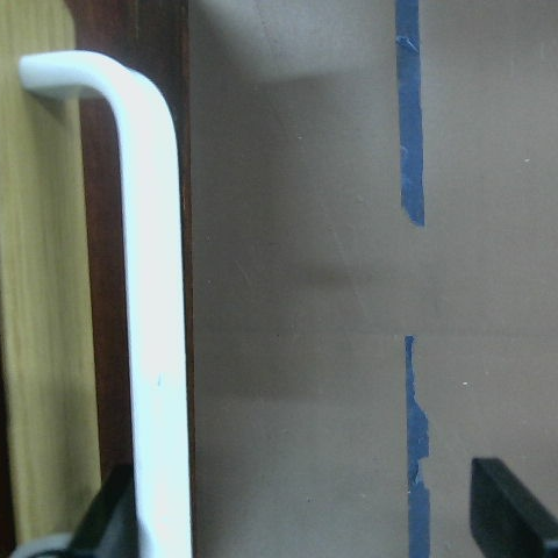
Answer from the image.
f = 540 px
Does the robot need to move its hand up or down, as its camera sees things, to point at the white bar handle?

Go up.

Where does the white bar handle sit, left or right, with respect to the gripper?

Left, no doubt.

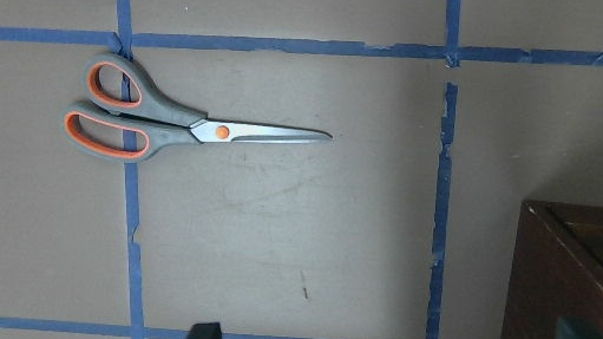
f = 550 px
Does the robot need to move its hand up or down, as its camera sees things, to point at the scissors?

Go up.

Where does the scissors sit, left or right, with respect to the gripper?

Left, no doubt.

